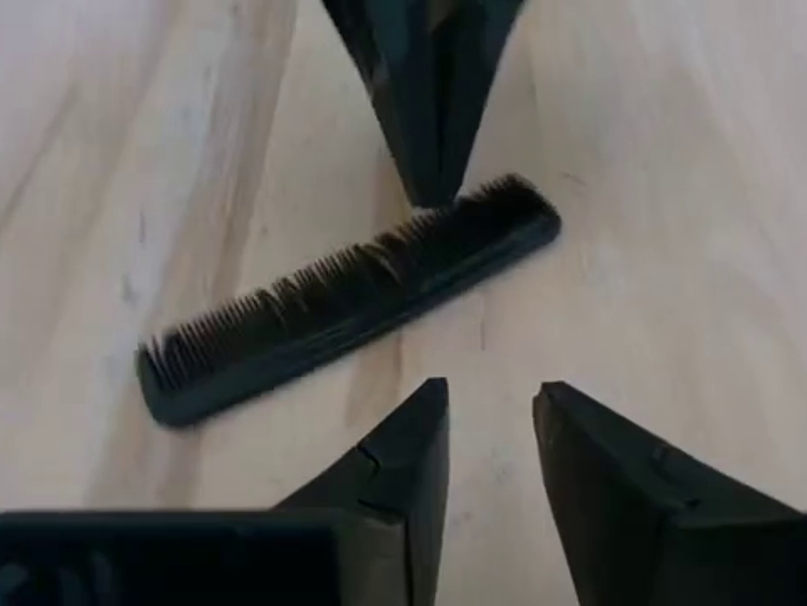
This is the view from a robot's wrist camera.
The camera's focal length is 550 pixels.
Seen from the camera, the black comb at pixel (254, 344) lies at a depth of six inches.
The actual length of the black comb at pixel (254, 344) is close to five inches.
